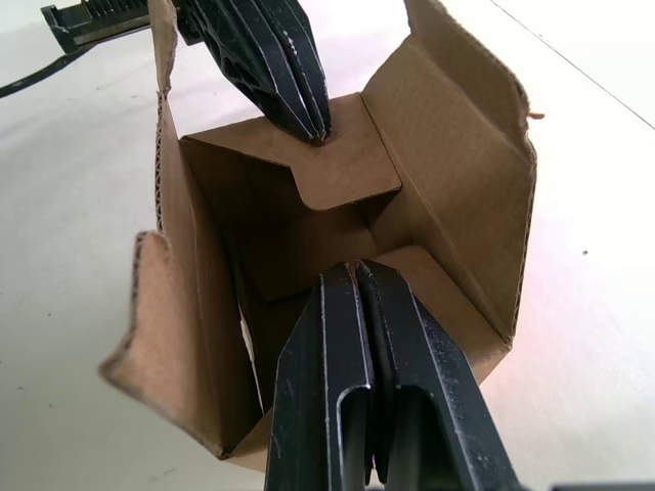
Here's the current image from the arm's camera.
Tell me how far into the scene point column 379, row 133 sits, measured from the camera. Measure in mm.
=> 133 millimeters
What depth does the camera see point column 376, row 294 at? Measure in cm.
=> 7.4 centimeters
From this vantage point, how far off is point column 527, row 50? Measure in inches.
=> 10.0 inches
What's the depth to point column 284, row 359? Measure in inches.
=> 2.5 inches
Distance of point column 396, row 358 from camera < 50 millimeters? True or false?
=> False
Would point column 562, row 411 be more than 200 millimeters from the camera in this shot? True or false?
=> False
